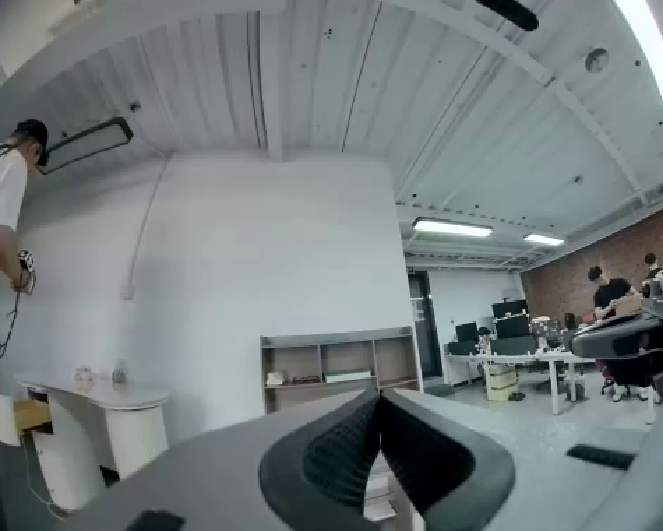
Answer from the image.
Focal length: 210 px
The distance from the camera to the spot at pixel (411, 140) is 1.67 m.
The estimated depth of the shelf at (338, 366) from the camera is 1.16 m.
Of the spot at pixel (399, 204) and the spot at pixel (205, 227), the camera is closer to the spot at pixel (205, 227).
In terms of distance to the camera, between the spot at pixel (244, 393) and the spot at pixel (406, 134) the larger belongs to the spot at pixel (406, 134).
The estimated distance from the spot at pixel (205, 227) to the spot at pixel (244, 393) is 1.09 m.
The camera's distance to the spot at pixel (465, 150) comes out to 1.66 m.
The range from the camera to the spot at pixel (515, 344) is 1.97 m.
